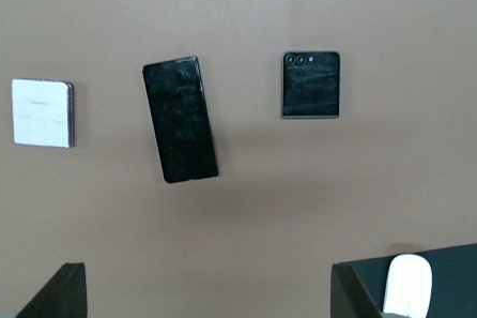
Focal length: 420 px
- The phone located at column 173, row 85 less wide than 4 inches? True or false?
= true
